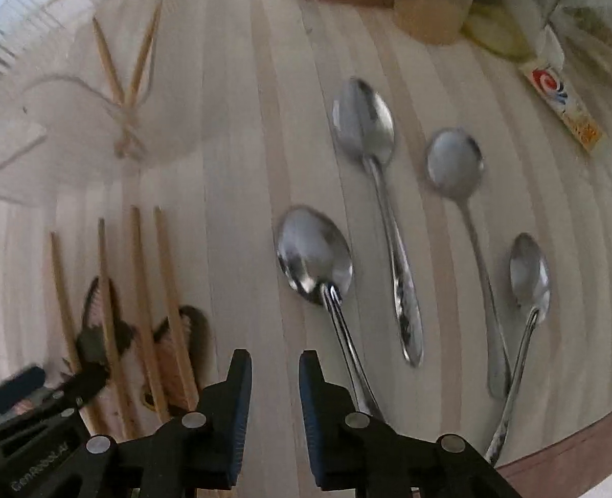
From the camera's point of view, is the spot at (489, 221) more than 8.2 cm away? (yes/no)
yes

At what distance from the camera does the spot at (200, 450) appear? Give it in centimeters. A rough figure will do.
6 cm or so.

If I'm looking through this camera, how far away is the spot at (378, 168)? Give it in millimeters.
The spot at (378, 168) sits about 170 mm away.

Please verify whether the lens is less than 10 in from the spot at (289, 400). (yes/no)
yes

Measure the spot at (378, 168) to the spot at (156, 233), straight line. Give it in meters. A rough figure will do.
0.13 m or so.

